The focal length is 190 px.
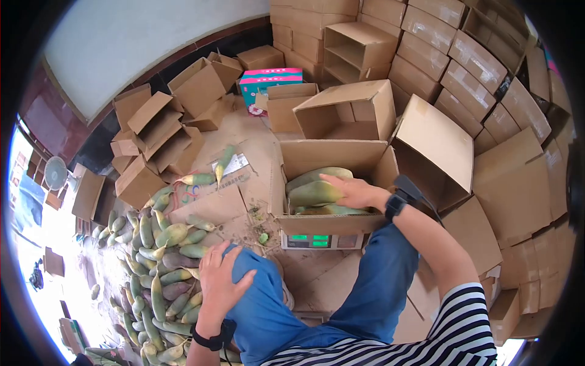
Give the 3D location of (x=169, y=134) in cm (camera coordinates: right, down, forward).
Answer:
(-62.4, -25.5, 75.8)

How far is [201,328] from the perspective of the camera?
23.5 centimetres

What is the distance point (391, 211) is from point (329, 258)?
1.607 ft

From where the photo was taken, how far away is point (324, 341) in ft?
0.963

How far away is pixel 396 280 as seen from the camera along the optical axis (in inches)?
11.76

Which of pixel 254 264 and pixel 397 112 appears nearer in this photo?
pixel 254 264

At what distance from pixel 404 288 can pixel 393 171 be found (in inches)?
12.92

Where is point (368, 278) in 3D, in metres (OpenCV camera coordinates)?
(0.158, 0.201, 0.346)

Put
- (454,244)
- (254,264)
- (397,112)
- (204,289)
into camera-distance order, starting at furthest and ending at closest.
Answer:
1. (397,112)
2. (254,264)
3. (204,289)
4. (454,244)

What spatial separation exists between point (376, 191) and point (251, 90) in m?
0.849

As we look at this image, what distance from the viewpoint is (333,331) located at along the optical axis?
0.345 m

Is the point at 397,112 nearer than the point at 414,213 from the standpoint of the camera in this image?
No

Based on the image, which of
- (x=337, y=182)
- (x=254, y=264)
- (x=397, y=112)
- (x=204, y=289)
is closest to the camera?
(x=204, y=289)

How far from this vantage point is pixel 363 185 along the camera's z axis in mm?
397

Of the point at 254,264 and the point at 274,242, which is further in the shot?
the point at 274,242

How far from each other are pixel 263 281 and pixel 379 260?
0.809ft

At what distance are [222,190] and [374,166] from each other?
677mm

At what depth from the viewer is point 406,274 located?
0.299 m

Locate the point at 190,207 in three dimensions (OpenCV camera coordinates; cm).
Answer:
(-51.4, 10.8, 81.6)

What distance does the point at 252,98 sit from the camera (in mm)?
949

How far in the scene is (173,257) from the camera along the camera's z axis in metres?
0.646

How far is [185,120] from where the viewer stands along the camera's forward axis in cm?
97.1

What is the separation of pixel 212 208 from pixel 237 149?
0.357 meters
